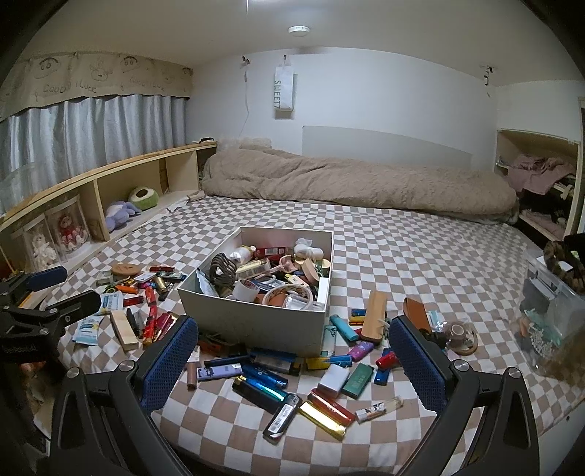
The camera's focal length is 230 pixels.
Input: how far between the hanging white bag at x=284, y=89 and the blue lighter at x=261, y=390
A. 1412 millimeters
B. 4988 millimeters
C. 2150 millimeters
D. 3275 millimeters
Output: A
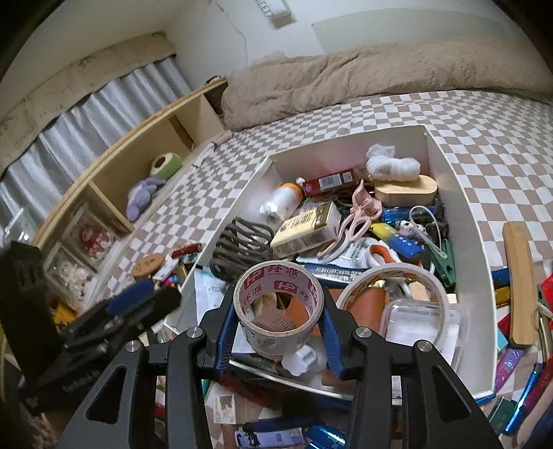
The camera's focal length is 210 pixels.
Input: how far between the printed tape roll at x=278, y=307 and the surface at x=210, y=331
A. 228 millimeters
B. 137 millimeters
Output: B
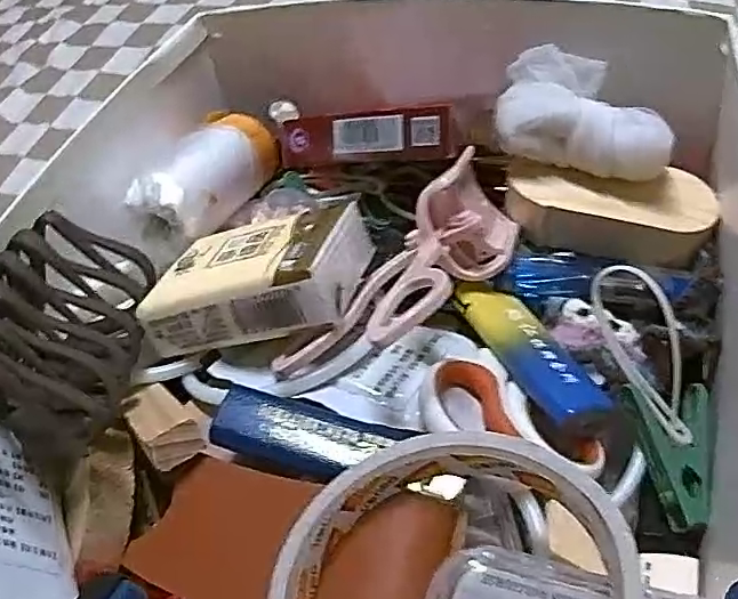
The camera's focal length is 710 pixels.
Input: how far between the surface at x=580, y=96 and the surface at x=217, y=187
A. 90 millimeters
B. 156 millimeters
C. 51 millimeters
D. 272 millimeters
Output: B
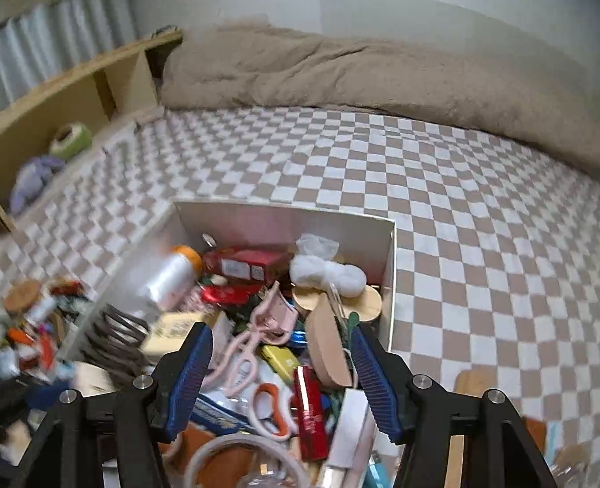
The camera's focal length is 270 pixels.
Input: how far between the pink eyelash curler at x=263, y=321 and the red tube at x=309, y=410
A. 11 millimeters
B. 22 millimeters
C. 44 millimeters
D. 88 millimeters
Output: D
